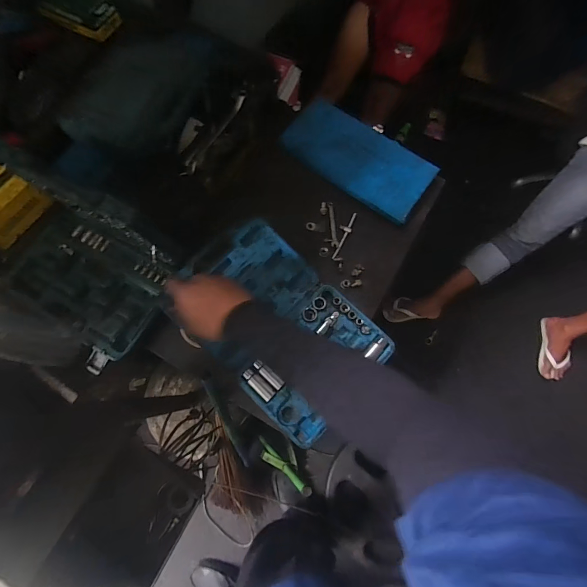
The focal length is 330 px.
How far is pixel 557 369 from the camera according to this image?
1323 mm

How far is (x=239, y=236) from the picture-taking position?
62.1cm

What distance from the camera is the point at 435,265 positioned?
1778 mm

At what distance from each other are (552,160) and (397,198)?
1.081m

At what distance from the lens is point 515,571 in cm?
16.0

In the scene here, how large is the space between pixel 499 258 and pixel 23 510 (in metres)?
1.461

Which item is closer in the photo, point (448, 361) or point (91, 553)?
point (91, 553)

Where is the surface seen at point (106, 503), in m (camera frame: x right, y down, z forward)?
(-0.189, 0.213, 0.336)

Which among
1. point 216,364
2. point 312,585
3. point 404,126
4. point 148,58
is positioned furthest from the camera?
point 404,126

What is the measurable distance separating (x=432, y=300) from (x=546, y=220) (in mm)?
479

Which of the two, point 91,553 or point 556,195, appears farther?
point 556,195

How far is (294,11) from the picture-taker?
1314 mm

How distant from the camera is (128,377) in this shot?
3.757 ft

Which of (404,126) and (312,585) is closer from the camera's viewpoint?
(312,585)

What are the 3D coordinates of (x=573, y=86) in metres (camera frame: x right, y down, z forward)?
(1.015, -0.750, 1.201)

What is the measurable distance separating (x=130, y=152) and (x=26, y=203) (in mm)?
229

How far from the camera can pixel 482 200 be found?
156.5 cm

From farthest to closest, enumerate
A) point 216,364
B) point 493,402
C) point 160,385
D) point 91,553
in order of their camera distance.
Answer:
point 493,402 > point 160,385 > point 216,364 > point 91,553

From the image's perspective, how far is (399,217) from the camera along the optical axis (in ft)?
2.191

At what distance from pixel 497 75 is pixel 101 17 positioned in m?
1.447

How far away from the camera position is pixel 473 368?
141.2 centimetres

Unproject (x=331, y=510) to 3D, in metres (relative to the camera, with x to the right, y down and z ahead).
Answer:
(0.139, 0.788, 1.205)

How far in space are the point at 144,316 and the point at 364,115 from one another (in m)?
1.330
